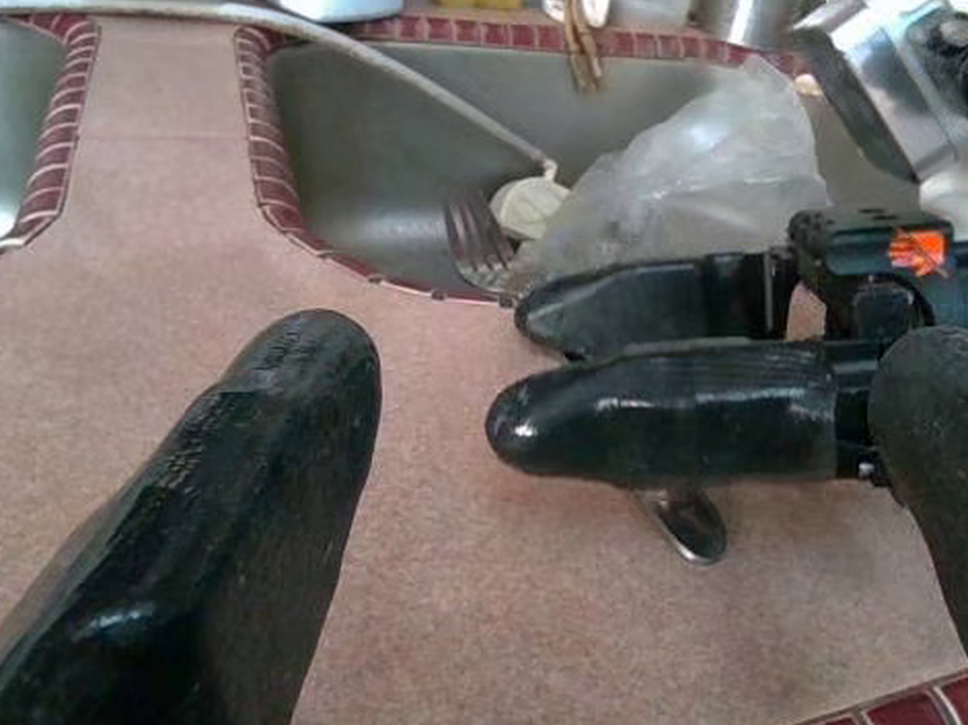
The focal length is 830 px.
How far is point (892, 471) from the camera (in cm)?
10.0
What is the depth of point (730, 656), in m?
0.162
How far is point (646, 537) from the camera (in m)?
0.184
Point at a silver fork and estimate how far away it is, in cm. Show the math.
Location: (477, 243)
Edge pixels: (453, 258), (503, 233)
Size in pixels = √((503 - 453)² + (258 - 233)²) = 56 px
True size ≈ 3.9 cm
Depth = focal length × true size / size in pixels = 830 × 3.9 / 56 = 57.8 cm
